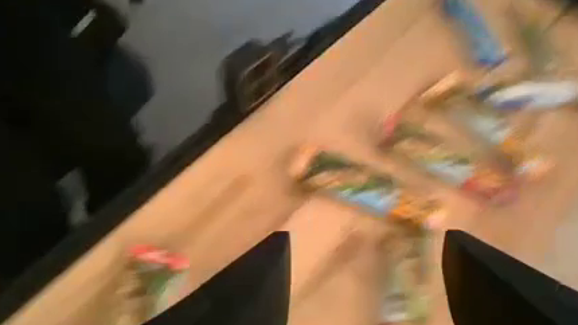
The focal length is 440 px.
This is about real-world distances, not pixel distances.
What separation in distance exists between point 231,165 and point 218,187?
0.076ft

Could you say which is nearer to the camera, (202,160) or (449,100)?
(202,160)

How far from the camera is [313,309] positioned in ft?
1.004

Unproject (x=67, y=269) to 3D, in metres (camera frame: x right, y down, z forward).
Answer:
(-0.156, 0.076, 0.319)

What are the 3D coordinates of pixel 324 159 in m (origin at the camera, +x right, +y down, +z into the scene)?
(0.031, -0.003, 0.372)

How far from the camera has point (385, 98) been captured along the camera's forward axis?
17.00 inches

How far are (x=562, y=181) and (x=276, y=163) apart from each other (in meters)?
0.266

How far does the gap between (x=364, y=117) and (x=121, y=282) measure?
25.1 cm

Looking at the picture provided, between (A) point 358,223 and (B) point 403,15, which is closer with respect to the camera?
(A) point 358,223

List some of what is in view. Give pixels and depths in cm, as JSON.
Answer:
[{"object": "bars", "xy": [370, 192], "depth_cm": 34.9}]

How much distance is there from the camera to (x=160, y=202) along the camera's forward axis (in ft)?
1.152

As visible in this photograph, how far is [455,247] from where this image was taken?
3.59 inches

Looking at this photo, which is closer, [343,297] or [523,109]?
[343,297]

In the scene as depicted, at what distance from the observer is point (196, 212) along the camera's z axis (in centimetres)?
34.6

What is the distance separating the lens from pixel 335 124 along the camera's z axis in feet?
1.336

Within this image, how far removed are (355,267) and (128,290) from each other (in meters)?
0.161

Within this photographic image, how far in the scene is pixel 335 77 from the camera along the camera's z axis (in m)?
0.444

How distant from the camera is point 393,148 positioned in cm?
38.2
